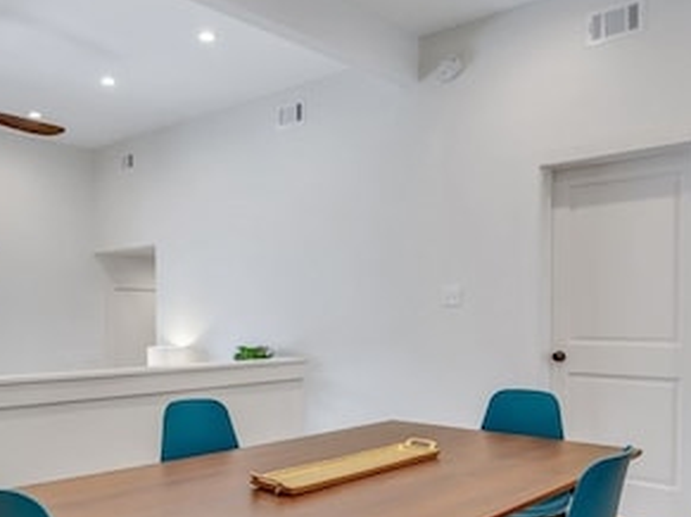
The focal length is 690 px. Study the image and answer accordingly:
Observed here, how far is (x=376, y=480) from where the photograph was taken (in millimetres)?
1862

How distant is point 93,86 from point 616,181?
3641 millimetres

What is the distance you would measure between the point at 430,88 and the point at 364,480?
326 centimetres

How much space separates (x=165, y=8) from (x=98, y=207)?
3.40 metres

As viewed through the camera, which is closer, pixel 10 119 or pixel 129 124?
pixel 10 119

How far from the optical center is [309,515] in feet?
4.95

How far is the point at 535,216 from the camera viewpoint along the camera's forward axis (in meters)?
4.13

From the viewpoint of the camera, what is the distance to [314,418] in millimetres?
5035

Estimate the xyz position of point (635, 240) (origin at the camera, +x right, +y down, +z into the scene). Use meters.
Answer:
(1.53, -0.07, 3.98)

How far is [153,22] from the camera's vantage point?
13.6 feet

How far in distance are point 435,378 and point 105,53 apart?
302cm

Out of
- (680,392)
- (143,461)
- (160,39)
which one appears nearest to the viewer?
(143,461)

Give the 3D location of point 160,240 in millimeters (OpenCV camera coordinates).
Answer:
(-1724, -152, 6260)

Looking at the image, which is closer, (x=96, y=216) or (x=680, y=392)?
(x=680, y=392)

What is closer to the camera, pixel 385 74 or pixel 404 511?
pixel 404 511

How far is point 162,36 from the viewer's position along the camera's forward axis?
437 cm

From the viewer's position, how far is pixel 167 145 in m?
6.29

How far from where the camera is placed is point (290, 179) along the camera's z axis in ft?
17.5

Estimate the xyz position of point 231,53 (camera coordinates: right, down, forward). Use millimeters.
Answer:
(-786, -1348, 4718)

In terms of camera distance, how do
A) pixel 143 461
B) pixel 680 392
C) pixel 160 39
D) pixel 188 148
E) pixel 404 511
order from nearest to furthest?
pixel 404 511 → pixel 143 461 → pixel 680 392 → pixel 160 39 → pixel 188 148

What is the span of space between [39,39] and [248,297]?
7.80 ft

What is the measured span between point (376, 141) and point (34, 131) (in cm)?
226

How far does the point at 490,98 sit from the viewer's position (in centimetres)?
438
